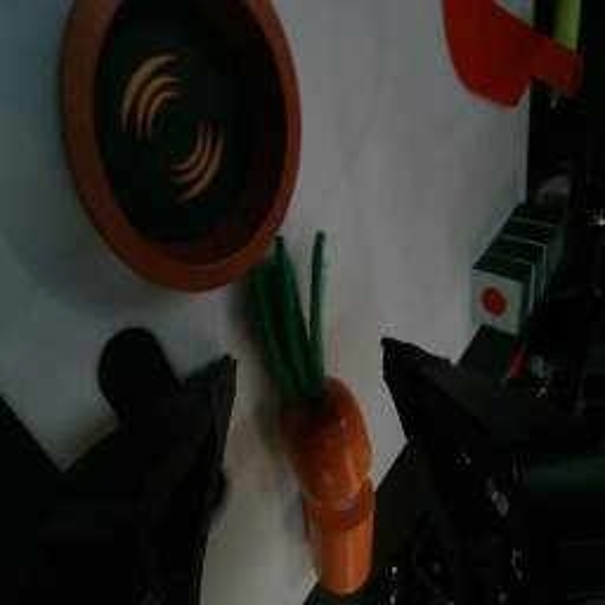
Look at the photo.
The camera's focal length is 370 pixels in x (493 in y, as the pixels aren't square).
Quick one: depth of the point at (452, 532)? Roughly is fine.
4 inches or so.
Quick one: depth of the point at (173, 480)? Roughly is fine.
3 inches or so.
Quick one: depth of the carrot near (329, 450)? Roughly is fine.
6 inches or so.
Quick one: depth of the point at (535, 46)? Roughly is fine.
10 inches or so.
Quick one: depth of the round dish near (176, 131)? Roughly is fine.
4 inches or so.
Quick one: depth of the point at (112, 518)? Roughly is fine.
3 inches or so.
